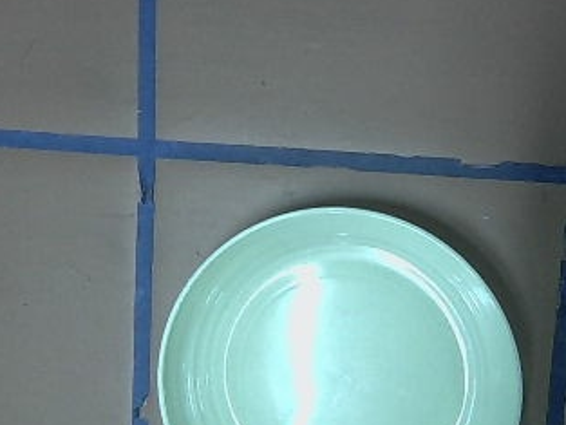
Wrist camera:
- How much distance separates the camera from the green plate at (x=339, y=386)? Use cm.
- It's 47.8 centimetres away.
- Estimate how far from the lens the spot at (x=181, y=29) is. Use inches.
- Its depth is about 18.8 inches.
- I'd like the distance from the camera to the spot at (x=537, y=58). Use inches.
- It's about 17.3 inches away.
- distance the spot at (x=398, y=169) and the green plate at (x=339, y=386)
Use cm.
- About 12.9 centimetres.
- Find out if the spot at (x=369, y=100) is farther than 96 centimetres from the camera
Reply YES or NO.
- NO
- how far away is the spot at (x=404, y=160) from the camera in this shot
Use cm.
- About 46.1 centimetres from the camera.
